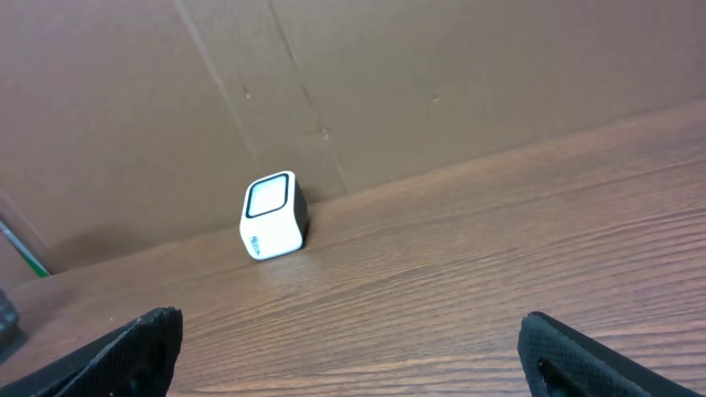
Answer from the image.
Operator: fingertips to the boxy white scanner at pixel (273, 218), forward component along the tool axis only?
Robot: 15.3 inches.
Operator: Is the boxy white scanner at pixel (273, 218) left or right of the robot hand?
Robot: Left.
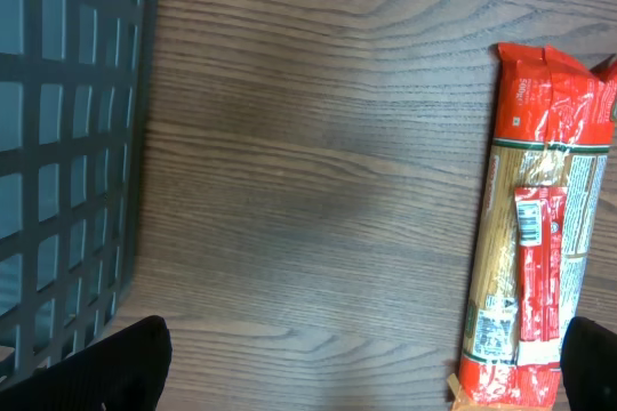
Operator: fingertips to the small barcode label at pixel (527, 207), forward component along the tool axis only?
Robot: 6.3 inches.
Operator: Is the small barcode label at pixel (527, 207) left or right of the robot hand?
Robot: Right.
